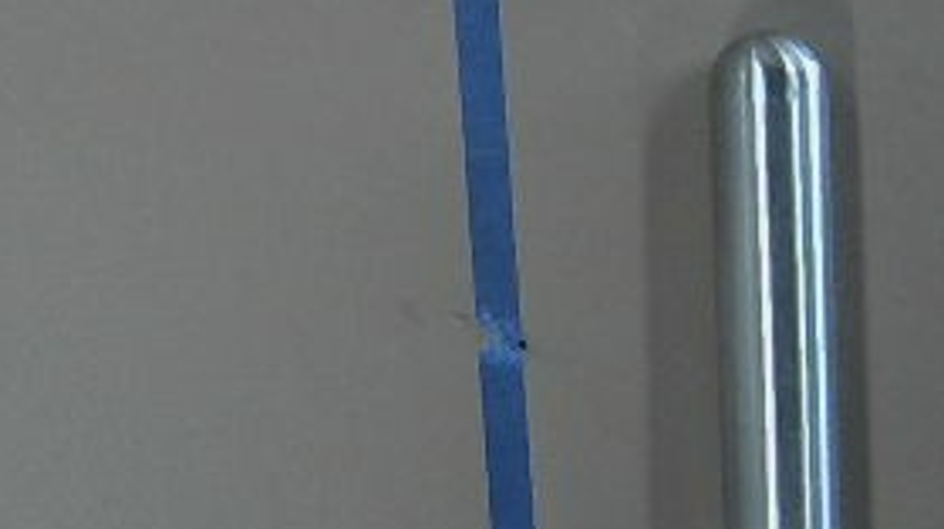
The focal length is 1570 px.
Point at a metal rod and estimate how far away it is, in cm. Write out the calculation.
Position in the image: (773, 301)
Edge pixels: (726, 443), (833, 440)
Size in the image = √((833 − 726)² + (443 − 440)²) = 107 px
True size ≈ 2.3 cm
Distance = focal length × true size ÷ size in the image = 1570 × 2.3 ÷ 107 = 33.7 cm
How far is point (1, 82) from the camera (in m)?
0.35
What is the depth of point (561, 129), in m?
0.35
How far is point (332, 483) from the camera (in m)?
0.35
